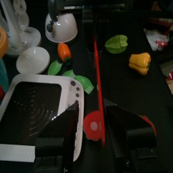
What distance is point x=117, y=159 from the camera at?
(a) 2.6 centimeters (b) 5.0 centimeters (c) 19.7 centimeters (d) 10.0 centimeters
-> d
What depth does the camera see point x=54, y=151 at?
(a) 3.8 centimeters (b) 12.3 centimeters (c) 22.0 centimeters (d) 6.9 centimeters
-> d
What distance separates point x=118, y=159 from the camera?
(a) 2.5 centimeters (b) 10.0 centimeters (c) 5.0 centimeters
-> b
What's the distance from my viewpoint to point x=57, y=160?
(a) 9.7 centimeters (b) 6.9 centimeters
-> b
Estimate the true distance between point x=57, y=160 and point x=36, y=148. [centimetres]
-> 1.4 centimeters.
What depth would a depth sensor at the camera report for point x=40, y=159?
(a) 6.8 centimeters (b) 15.0 centimeters
-> a
Checking: how far is point x=36, y=150 from my camera right now?
(a) 29.4 centimeters (b) 14.2 centimeters (c) 3.3 centimeters (d) 6.8 centimeters
-> d
